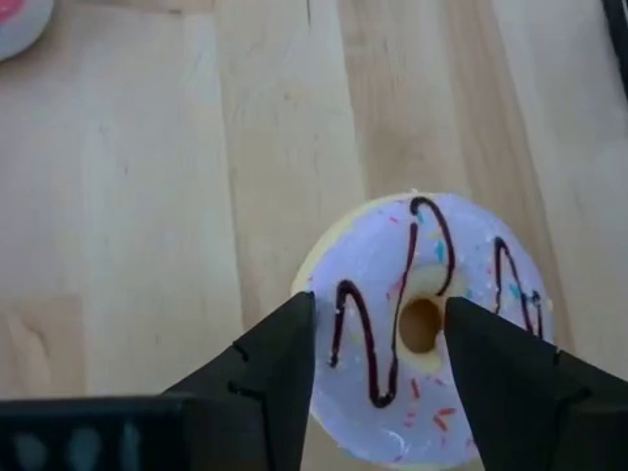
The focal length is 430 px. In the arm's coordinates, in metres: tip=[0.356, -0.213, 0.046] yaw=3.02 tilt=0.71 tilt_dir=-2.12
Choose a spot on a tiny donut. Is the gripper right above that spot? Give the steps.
Tiny donut: at (420, 249)
Where the gripper would land: (384, 313)
Gap right in the picture ≈ 0.011 m
Gap up in the picture ≈ 0.018 m
Picture right, in the arm's axes = (cos(yaw), sin(yaw)) = (cos(3.02), sin(3.02)) = (-0.993, 0.121)
Picture up, in the arm's axes = (-sin(yaw), cos(yaw)) = (-0.121, -0.993)
Move = gap right × picture right + gap up × picture up = 0.011 × (-0.993, 0.121) + 0.018 × (-0.121, -0.993) = (-0.013, -0.017) m
Target = tip + move = (0.356, -0.213) + (-0.013, -0.017) = (0.343, -0.230) m
Length of the move = √((-0.013)² + (-0.017)²) = 0.021 m
Lined up (within 0.02 m)? 0.021 ≥ 0.02, so no
